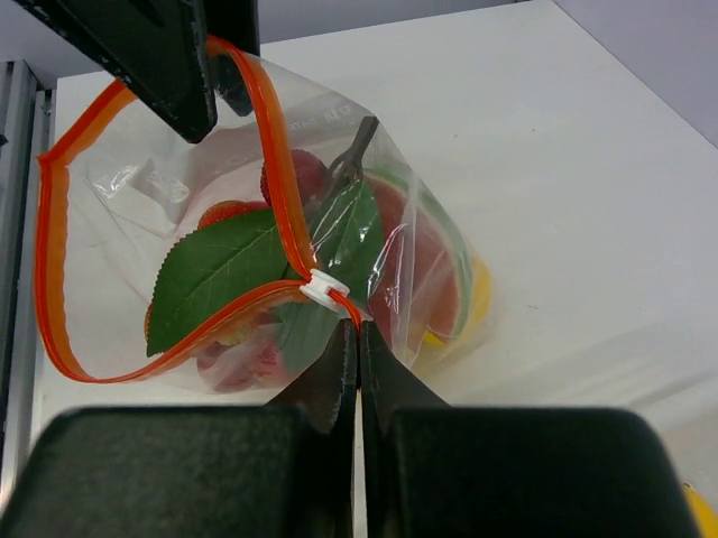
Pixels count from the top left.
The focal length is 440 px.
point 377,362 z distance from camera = 103mm.
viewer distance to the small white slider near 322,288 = 148mm.
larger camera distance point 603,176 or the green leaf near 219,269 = Point 603,176.
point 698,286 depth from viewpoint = 390mm.
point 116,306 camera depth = 368mm.
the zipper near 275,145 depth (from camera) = 151mm.
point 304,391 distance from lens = 86mm.
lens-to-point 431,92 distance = 532mm.
